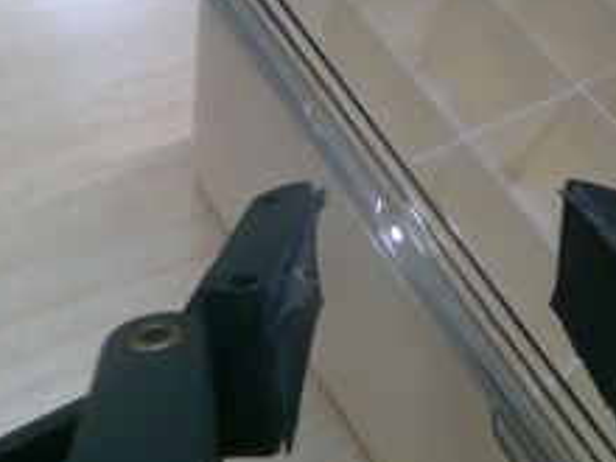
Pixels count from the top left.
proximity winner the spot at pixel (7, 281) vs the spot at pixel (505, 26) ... spot at pixel (7, 281)
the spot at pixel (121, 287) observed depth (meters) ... 0.174
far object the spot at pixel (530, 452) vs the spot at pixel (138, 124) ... spot at pixel (138, 124)
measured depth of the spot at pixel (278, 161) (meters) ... 0.136
